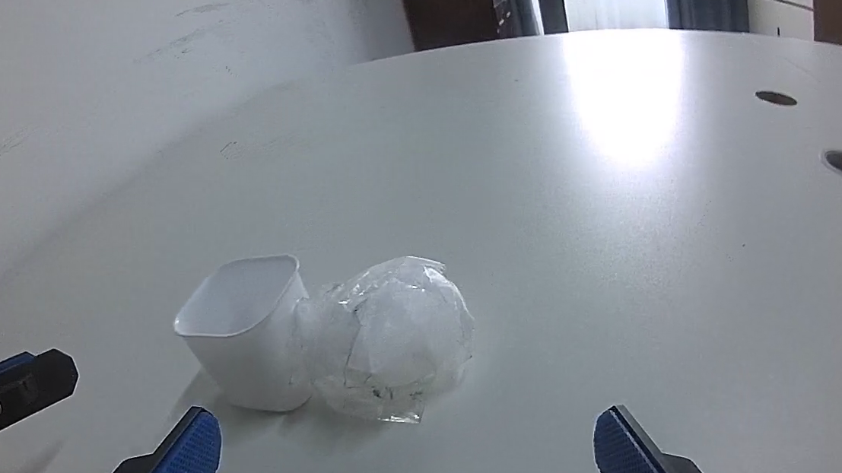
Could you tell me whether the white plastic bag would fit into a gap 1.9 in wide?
No
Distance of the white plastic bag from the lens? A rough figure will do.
It's about 8 in away.
